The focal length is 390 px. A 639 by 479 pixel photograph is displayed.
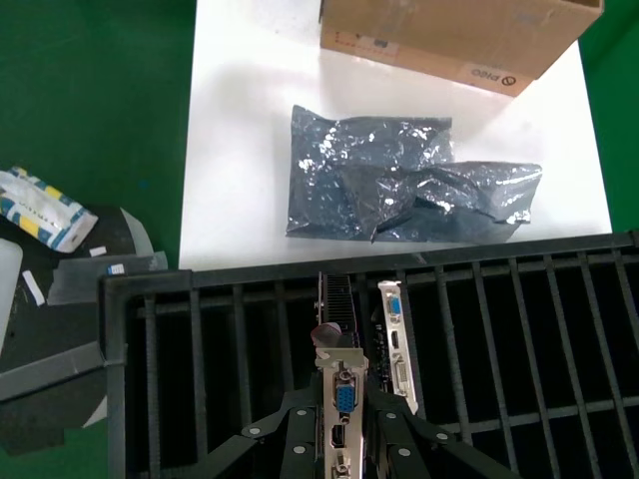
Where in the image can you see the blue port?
(341,397)

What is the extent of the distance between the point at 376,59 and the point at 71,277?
809 mm

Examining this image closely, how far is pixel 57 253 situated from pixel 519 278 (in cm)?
96.3

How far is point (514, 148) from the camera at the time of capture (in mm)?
564

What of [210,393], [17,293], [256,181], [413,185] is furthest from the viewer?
[17,293]

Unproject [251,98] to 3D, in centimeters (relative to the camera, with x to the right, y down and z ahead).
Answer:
(-9.8, -19.9, 54.0)

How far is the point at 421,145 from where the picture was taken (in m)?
0.55

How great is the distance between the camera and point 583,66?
0.97m

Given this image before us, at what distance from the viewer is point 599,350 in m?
0.38

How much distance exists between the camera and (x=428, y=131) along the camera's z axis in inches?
21.74

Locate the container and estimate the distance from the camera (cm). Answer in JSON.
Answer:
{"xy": [409, 190], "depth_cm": 42.9}

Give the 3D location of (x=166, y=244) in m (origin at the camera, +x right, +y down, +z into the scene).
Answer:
(-0.464, 0.009, 1.166)

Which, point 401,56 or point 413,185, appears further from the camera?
point 401,56

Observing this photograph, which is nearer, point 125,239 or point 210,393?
point 210,393

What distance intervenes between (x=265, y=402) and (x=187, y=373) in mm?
78

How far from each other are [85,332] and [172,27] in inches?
40.65

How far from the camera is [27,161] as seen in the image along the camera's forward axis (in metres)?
1.18

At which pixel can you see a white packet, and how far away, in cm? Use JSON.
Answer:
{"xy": [41, 204], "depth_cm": 85.3}

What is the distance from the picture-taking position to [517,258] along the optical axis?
385 millimetres

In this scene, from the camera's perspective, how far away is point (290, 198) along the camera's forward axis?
1.674ft
